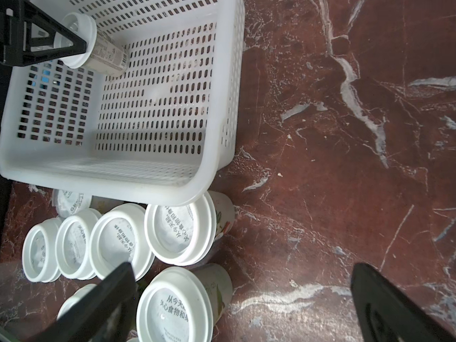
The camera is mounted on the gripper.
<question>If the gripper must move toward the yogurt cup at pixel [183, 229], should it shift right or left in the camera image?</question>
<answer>left</answer>
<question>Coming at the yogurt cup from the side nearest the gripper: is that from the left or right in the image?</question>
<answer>right</answer>
